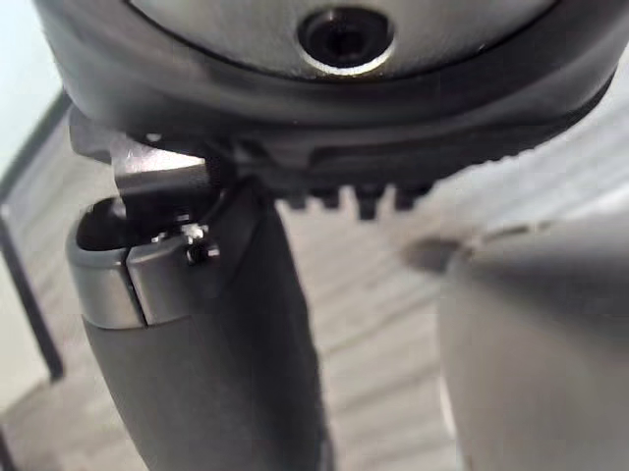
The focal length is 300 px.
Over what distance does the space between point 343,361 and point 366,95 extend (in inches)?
24.18

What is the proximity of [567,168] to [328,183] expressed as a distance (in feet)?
1.832

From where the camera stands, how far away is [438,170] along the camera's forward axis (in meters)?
0.066

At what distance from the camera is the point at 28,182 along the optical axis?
3.110 ft

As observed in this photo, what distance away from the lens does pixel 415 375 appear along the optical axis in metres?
0.549

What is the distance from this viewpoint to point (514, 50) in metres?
0.047

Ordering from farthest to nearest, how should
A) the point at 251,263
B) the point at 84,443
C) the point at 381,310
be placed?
the point at 84,443
the point at 381,310
the point at 251,263

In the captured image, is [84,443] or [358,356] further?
[84,443]

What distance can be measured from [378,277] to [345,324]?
0.392ft

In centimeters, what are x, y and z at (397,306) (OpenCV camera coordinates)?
(14.4, 12.6, 55.4)

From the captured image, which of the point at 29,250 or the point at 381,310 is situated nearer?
the point at 381,310

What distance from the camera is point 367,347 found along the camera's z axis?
58.0cm

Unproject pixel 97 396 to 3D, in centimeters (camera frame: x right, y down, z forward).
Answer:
(-69.6, 49.4, 92.1)

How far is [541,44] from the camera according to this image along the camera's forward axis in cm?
4.6

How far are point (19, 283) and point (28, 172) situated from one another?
38.4 centimetres

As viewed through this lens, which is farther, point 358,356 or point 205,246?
point 358,356

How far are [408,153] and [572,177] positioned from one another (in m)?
0.550

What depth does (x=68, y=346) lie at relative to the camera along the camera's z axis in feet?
3.101

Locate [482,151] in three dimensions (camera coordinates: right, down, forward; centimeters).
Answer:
(3.4, -1.8, 6.2)

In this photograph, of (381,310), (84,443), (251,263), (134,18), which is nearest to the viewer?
(134,18)

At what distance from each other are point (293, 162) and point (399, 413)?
24.86 inches

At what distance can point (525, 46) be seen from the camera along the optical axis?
0.152 ft

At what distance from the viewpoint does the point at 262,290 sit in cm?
6.5
